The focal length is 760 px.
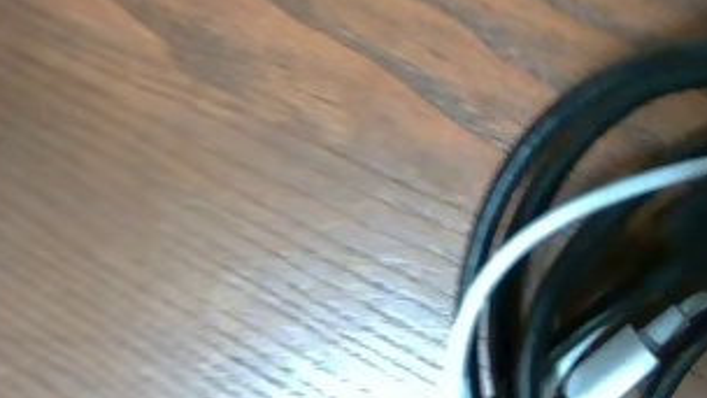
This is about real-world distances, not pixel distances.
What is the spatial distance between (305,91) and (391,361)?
5.6cm

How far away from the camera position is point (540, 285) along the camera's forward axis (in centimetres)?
13.2

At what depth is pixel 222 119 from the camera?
0.527 feet

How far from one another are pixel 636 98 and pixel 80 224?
0.121m

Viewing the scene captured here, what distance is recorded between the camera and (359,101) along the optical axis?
0.490 ft

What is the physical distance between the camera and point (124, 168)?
0.169 m

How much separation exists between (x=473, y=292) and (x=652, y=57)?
0.169 feet

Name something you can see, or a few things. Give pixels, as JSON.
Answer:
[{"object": "black cable", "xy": [654, 66]}]

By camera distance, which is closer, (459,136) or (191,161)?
(459,136)

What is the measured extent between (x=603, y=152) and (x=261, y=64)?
0.231ft

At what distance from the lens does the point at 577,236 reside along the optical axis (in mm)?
130

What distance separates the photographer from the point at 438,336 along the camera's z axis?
14.4cm

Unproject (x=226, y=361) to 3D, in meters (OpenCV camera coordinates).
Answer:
(-0.026, 0.034, 0.161)

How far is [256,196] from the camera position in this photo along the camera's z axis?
158 millimetres

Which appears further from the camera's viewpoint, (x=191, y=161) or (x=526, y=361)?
(x=191, y=161)

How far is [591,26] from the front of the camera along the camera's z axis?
0.133 metres

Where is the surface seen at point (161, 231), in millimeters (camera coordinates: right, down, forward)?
(-41, 7, 166)

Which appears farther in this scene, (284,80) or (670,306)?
(284,80)
